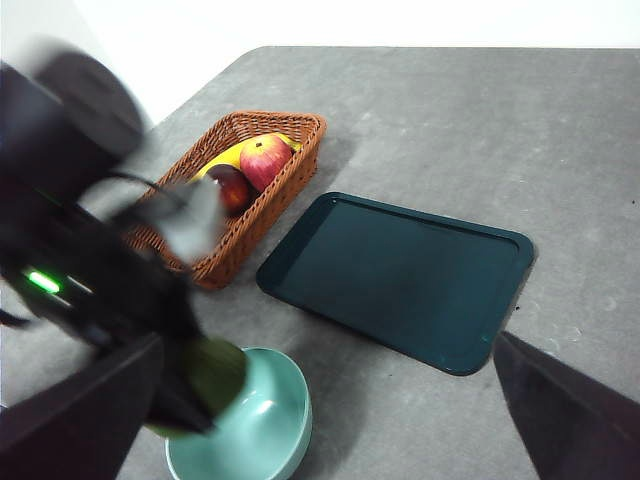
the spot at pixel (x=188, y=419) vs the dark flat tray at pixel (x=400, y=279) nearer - The spot at pixel (x=188, y=419).
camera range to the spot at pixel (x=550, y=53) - 67.3 centimeters.
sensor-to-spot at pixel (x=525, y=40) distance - 70.1 centimeters.
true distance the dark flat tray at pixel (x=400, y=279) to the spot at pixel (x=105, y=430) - 38.7 centimeters.
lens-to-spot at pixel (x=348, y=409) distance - 39.1 centimeters.
